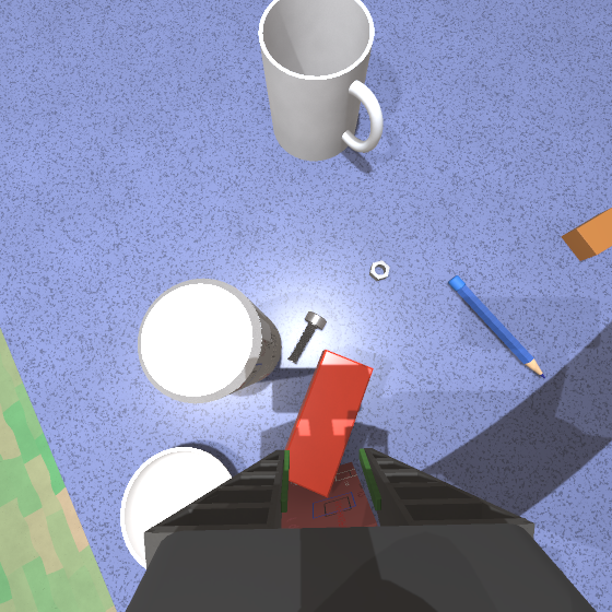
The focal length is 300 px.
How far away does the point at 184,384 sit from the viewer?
0.495 ft

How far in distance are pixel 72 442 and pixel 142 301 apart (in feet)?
0.443

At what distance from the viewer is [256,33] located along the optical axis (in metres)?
0.335

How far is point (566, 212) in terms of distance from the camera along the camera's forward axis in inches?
11.55

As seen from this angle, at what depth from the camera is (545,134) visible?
1.012ft

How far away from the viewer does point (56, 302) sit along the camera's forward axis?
0.933 ft

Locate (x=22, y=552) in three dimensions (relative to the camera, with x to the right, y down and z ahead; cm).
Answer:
(-85.0, 73.8, 89.8)

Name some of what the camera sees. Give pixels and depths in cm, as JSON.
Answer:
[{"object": "pencil", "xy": [494, 324], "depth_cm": 26.5}, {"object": "bowl", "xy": [166, 491], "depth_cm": 25.1}, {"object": "bolt", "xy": [307, 333], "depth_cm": 26.2}, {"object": "can", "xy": [206, 342], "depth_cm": 15.4}, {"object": "nut", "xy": [383, 267], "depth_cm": 28.2}, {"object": "mug", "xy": [318, 50], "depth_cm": 27.9}]

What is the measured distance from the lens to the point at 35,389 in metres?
0.271

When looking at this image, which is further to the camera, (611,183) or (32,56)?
(32,56)

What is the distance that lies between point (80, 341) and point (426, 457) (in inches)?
12.91

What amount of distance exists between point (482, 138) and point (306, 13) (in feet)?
0.667

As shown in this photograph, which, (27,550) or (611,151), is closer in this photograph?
(611,151)

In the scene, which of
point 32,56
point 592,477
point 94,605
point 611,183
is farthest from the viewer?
point 94,605

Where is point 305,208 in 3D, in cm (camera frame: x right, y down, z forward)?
(-0.1, -9.7, 29.8)

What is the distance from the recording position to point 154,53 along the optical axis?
0.332 meters

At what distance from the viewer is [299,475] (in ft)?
0.663

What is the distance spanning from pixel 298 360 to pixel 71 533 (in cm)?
114.0
